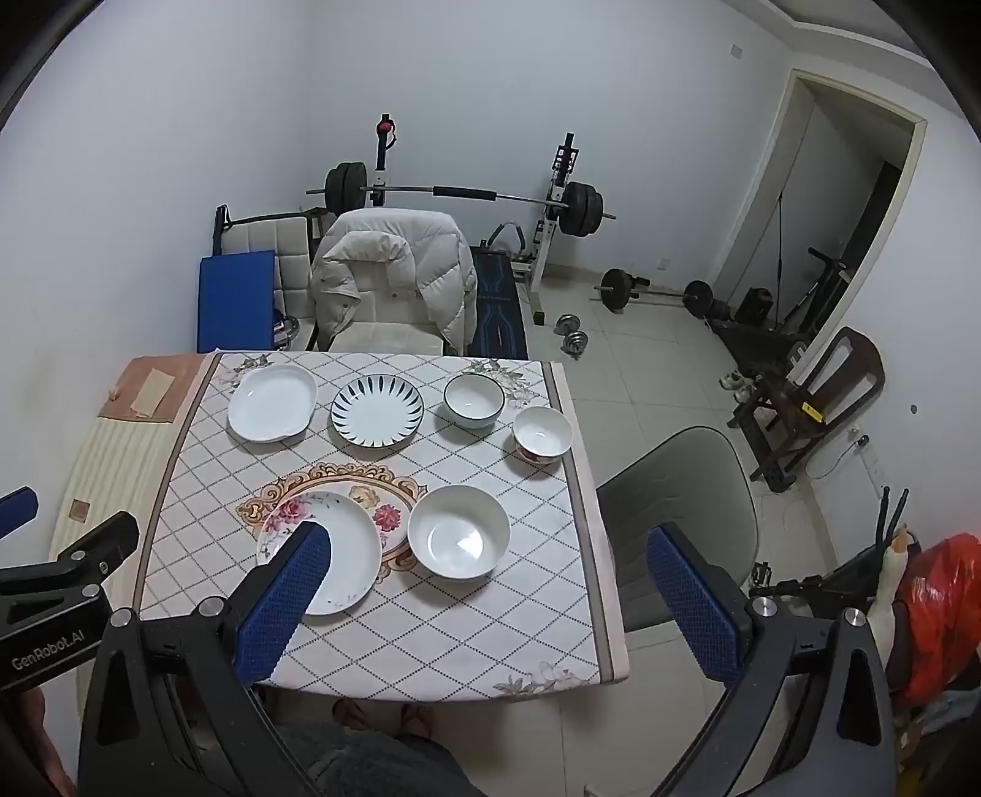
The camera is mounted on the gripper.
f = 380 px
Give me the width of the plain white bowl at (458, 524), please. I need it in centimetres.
15.8 cm.

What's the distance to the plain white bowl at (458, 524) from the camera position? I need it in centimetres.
60.6 cm.

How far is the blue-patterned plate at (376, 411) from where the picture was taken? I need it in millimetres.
727 mm.

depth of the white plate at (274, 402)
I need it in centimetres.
70.1 cm.

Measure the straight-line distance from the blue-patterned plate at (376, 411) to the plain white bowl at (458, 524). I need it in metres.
0.283 m.

